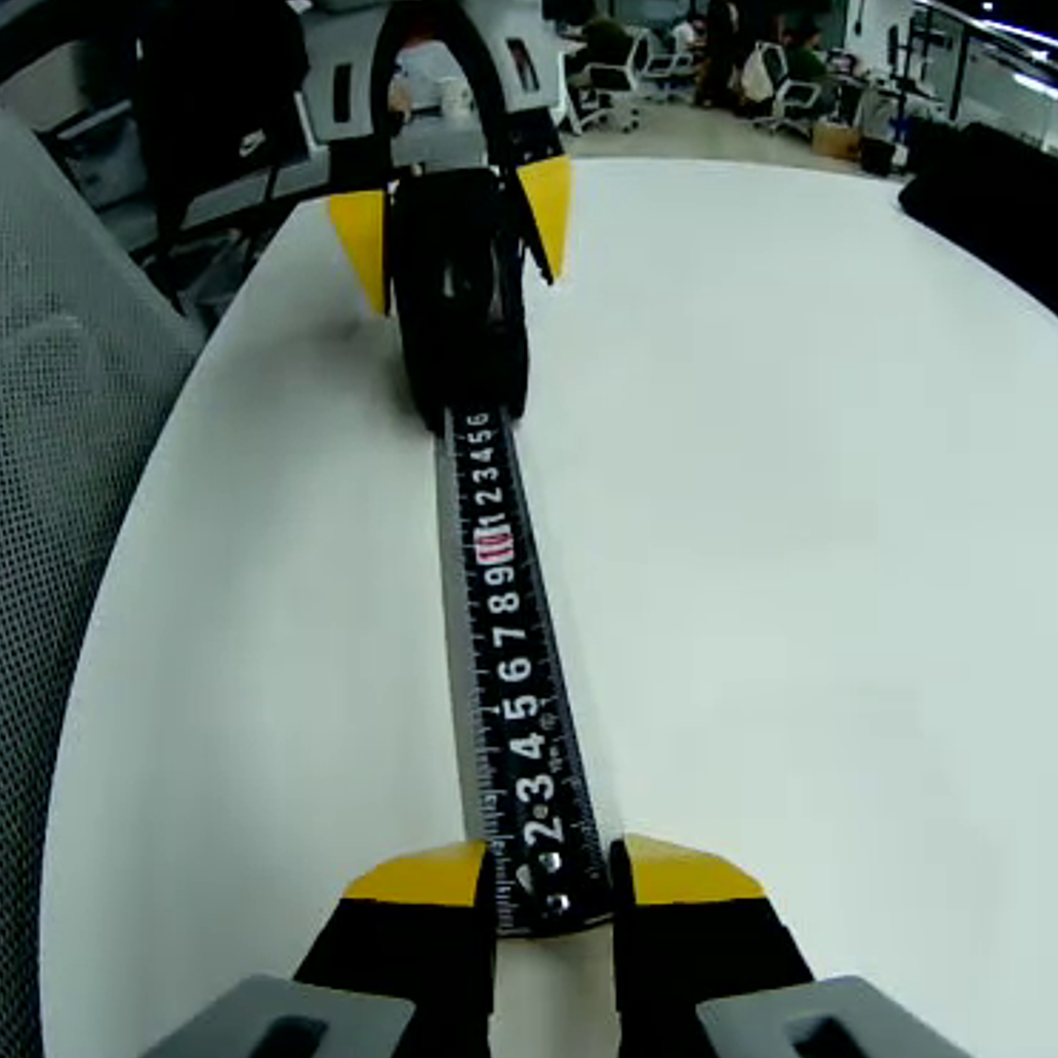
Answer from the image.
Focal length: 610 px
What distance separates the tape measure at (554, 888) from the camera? 11.1 cm
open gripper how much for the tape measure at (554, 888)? 2.6 cm
